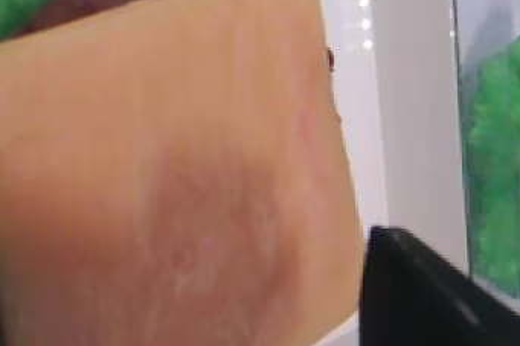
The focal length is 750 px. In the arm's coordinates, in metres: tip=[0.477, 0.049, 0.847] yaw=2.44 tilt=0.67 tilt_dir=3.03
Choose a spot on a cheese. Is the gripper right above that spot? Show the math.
Cheese: pixel (156, 255)
Going straight down, the gripper lands at: (128, 237)
Gap right in the image ≈ 0.006 m
Gap up in the image ≈ -0.004 m
Image right, in the arm's axes = (cos(yaw), sin(yaw)) = (cos(2.44), sin(2.44)) = (-0.764, 0.645)
Image up, in the arm's axes = (-sin(yaw), cos(yaw)) = (-0.645, -0.764)
Move = gap right × image right + gap up × image up = 0.006 × (-0.764, 0.645) + (-0.004) × (-0.645, -0.764) = (-0.002, 0.007) m
Target = tip + move = (0.477, 0.049) + (-0.002, 0.007) = (0.475, 0.056) m
Distance to move = √((-0.002)² + 0.007²) = 0.007 m
Lined up (within 0.02 m)? 0.007 < 0.02, so yes
